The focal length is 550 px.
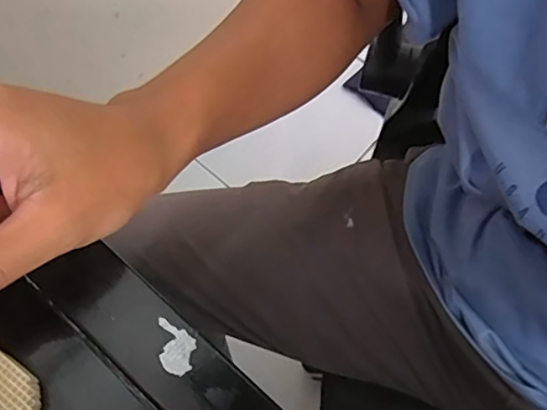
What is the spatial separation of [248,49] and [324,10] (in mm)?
84

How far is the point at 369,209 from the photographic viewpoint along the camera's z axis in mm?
495

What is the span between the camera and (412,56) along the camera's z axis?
0.549 meters

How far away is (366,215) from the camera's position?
1.618 feet

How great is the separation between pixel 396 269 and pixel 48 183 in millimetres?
340

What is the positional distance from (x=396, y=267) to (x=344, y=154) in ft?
2.124

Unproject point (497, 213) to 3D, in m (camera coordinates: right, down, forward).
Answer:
(0.156, 0.007, 0.397)

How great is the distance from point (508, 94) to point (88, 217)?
222 millimetres

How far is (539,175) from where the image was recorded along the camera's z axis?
0.306 m

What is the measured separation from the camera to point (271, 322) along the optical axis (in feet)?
1.583

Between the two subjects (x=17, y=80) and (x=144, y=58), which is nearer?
(x=17, y=80)

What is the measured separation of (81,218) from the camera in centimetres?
20.0

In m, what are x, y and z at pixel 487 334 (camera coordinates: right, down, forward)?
(0.154, 0.095, 0.403)

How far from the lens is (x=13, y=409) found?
0.197 m

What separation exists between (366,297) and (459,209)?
4.08 inches

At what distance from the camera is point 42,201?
0.634ft

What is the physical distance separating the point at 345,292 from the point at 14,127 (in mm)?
334

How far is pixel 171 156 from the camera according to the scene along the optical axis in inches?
9.61

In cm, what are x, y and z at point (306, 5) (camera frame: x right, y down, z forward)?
(1.9, -12.0, 34.5)
